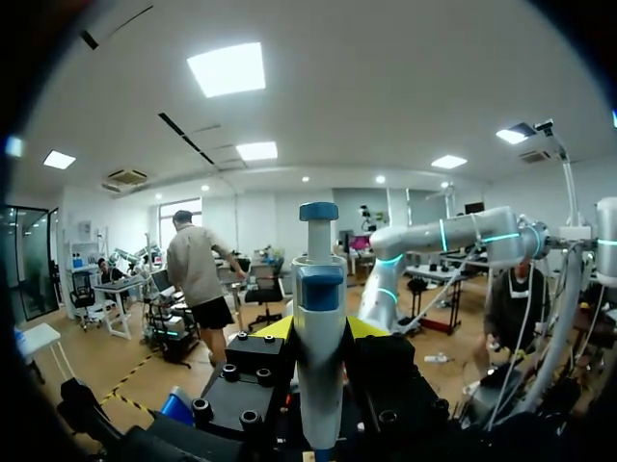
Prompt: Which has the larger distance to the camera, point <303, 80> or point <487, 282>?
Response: Point <487, 282>.

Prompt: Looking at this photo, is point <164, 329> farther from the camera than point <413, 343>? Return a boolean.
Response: False

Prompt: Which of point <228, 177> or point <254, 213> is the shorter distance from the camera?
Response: Point <228, 177>.

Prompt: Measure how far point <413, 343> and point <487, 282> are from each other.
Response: 3.16 metres.

